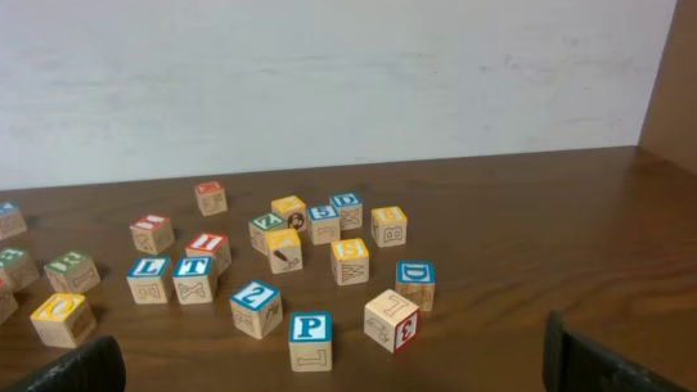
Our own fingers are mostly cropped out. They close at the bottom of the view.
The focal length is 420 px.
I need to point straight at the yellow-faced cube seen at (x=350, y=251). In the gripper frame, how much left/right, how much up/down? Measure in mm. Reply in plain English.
To center the yellow-faced cube seen at (x=350, y=251) on the tool axis, the gripper moves 16mm right and 111mm down.
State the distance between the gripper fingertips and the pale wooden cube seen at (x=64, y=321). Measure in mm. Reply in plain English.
The fingertips are 299mm from the pale wooden cube seen at (x=64, y=321).
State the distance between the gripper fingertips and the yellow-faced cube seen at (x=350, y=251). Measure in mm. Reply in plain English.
The fingertips are 287mm from the yellow-faced cube seen at (x=350, y=251).
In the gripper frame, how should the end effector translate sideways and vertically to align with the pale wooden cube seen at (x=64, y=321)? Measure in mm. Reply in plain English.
Aligning the claw with the pale wooden cube seen at (x=64, y=321) in gripper coordinates takes 202mm left and 128mm down.
